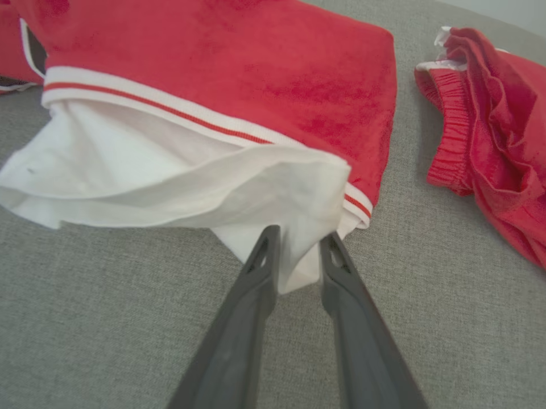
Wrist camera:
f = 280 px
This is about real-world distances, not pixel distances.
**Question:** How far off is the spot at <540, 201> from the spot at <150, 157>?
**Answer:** 193 millimetres

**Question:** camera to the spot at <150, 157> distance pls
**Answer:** 127 millimetres

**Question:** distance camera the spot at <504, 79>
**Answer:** 129 millimetres

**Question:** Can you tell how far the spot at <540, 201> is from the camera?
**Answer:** 128 millimetres

